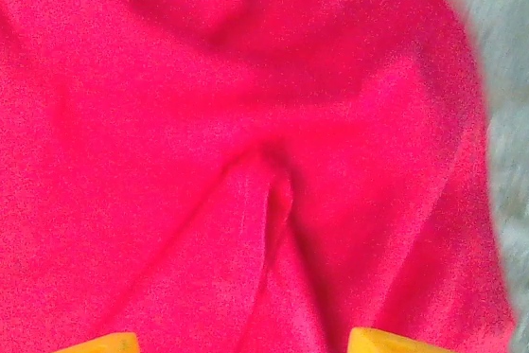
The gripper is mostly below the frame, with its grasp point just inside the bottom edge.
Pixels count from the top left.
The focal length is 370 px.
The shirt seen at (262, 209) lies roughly 8.4 cm from the fingertips.
